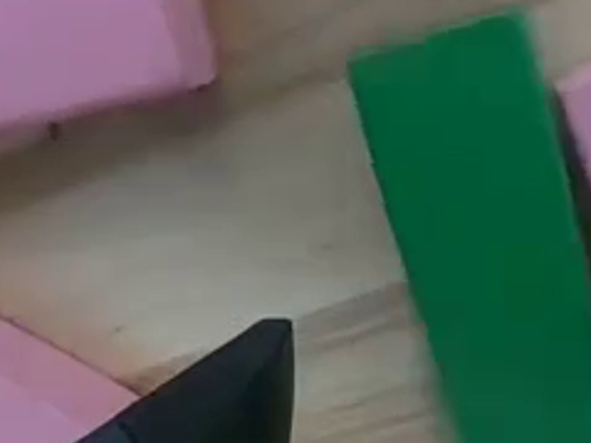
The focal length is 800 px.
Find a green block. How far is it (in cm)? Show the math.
Position in the image: (448, 90)
Opposite edges: (419, 304), (586, 259)
Apparent size = √((586 − 419)² + (304 − 259)²) = 173 px
True size ≈ 2.4 cm
Distance from the camera = focal length × true size ÷ apparent size = 800 × 2.4 ÷ 173 = 11.1 cm
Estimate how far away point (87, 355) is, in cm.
13.9
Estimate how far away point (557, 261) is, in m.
0.112
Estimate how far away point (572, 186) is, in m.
0.118
